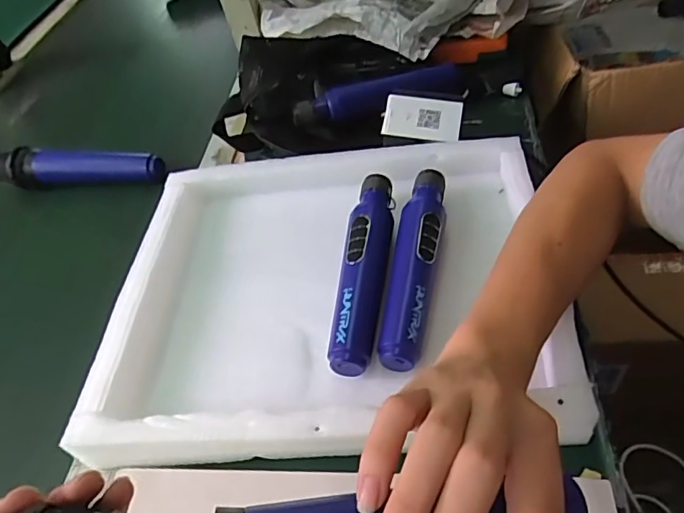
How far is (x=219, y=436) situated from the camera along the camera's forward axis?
35.0 centimetres

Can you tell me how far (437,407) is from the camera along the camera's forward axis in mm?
217

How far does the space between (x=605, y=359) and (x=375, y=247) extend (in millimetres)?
379

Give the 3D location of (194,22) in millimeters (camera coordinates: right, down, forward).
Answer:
(-281, -448, 1024)

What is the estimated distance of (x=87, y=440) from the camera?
1.194 feet

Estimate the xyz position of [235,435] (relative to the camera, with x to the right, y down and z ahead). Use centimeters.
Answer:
(-6.9, 11.8, 34.9)

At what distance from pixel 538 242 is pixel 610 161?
0.310 ft

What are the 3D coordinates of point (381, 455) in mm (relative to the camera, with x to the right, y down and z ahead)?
(16, 81, 211)

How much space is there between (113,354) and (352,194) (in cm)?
25.6

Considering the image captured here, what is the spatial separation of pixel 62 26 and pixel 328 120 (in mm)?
773

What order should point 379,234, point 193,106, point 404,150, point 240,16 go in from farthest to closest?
point 193,106 > point 240,16 > point 404,150 > point 379,234

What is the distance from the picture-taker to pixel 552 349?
344 mm

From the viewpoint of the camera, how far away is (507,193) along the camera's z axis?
47.6 centimetres

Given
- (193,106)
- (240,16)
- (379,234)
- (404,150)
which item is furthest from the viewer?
(193,106)

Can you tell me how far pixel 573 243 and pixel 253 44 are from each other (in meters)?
0.428

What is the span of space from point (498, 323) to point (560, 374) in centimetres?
6.3

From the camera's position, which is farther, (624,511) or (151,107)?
(151,107)

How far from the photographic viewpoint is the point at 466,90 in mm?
615

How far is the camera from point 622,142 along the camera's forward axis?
39.5cm

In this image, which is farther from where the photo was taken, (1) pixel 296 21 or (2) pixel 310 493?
(1) pixel 296 21

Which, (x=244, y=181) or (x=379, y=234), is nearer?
(x=379, y=234)

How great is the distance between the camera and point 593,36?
86.1 centimetres

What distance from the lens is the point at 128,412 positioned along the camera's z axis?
378 millimetres
